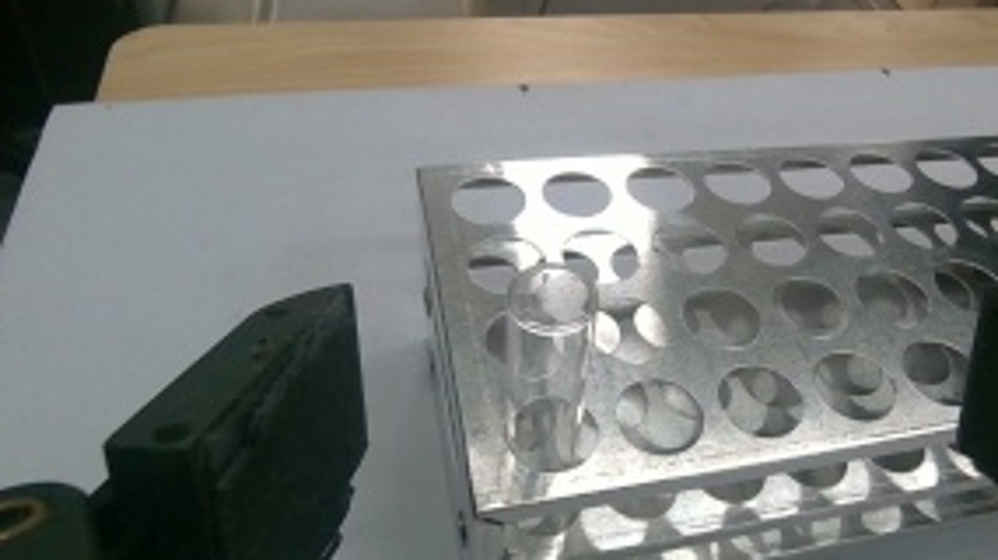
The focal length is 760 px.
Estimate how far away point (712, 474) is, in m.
0.155
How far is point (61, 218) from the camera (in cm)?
27.9
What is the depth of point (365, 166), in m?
0.316
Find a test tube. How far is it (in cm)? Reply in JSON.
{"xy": [555, 404], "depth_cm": 15.9}
